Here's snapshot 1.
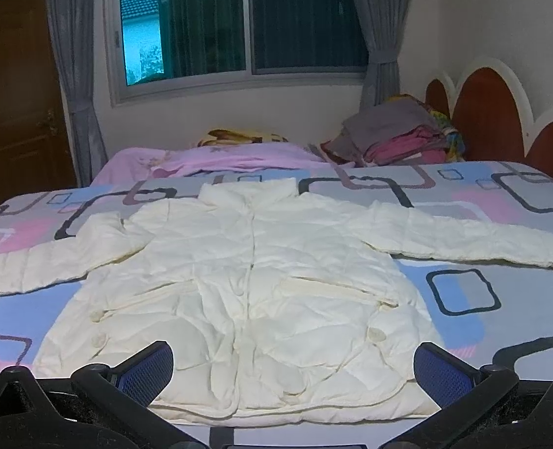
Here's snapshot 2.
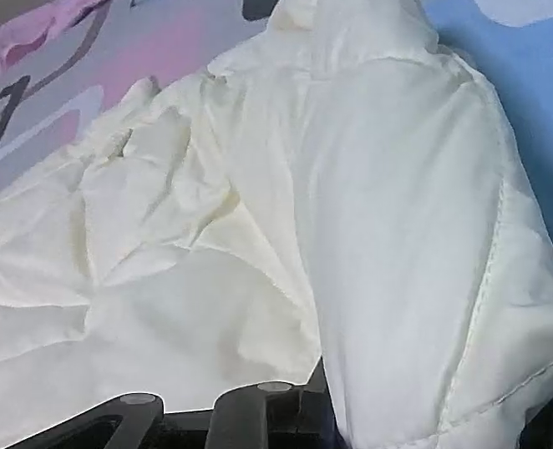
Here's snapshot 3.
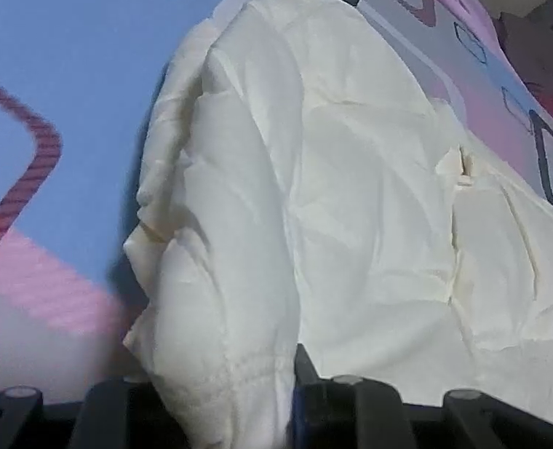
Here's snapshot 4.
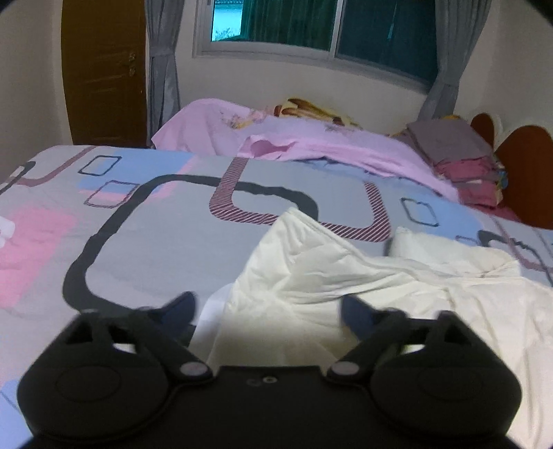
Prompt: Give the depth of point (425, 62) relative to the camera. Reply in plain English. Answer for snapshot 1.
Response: Approximately 2076 mm.

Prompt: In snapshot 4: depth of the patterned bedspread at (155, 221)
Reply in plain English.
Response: Looks like 293 mm.

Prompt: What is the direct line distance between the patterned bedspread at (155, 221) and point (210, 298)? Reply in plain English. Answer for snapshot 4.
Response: That's roughly 131 mm.

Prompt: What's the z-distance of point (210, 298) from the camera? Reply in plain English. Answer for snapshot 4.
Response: About 228 mm.

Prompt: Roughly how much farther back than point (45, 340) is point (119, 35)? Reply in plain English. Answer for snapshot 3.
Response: 97 mm behind.

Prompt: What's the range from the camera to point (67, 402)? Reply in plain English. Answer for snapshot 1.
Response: The camera is 75 mm from point (67, 402).

